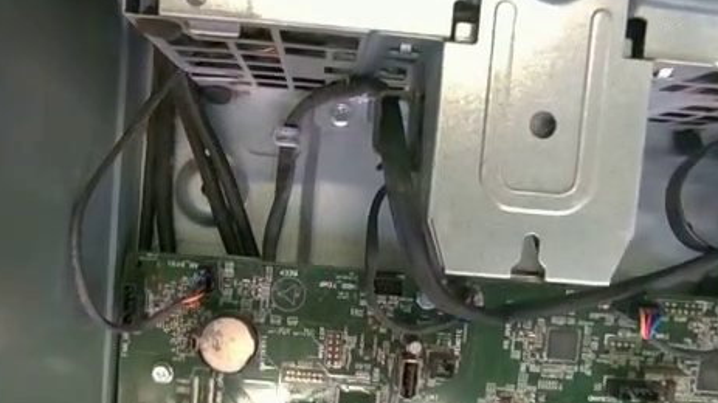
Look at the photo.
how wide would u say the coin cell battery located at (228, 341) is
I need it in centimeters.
2.3cm

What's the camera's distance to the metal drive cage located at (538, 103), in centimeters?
14.0cm

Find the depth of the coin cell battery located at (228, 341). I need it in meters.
0.222m

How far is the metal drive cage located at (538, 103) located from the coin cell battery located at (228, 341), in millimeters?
135mm

